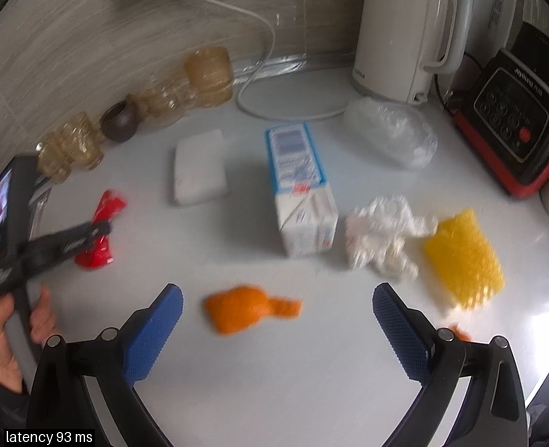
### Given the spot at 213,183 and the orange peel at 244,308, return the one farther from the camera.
The spot at 213,183

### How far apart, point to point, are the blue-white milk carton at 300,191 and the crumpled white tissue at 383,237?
7.6 centimetres

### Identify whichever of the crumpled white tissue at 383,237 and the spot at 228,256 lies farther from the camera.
The spot at 228,256

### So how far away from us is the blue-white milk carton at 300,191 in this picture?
16.8 centimetres

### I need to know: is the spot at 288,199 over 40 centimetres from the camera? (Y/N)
N

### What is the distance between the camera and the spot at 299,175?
17.4 centimetres

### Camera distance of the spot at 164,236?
23.3 centimetres

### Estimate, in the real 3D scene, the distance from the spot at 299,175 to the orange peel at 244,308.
11.6 centimetres

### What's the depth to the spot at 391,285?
19.1 centimetres

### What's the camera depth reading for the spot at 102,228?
21.6 centimetres

